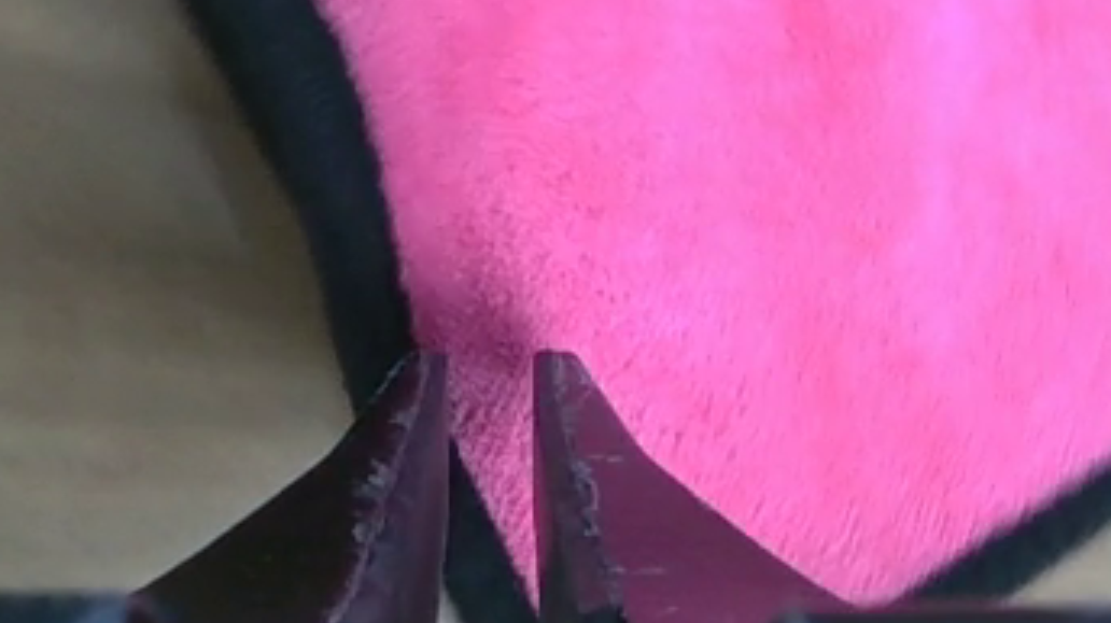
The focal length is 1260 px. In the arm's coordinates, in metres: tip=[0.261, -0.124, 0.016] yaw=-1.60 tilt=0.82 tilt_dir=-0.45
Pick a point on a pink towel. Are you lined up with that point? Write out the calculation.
Pink towel: at (973, 1)
Spot straight below the gripper: (481, 365)
Error right in the image ≈ 0.074 m
Error up in the image ≈ 0.042 m
Image right, in the arm's axes = (cos(yaw), sin(yaw)) = (cos(-1.60), sin(-1.60)) = (-0.029, -1.000)
Image up, in the arm's axes = (-sin(yaw), cos(yaw)) = (1.000, -0.029)
Move = error right × image right + error up × image up = 0.074 × (-0.029, -1.000) + 0.042 × (1.000, -0.029) = (0.040, -0.075) m
New position = tip + move = (0.261, -0.124) + (0.040, -0.075) = (0.301, -0.199) m
Length of the move = √(0.040² + (-0.075)²) = 0.085 m
Lined up (within 0.02 m)? 0.085 ≥ 0.02, so no
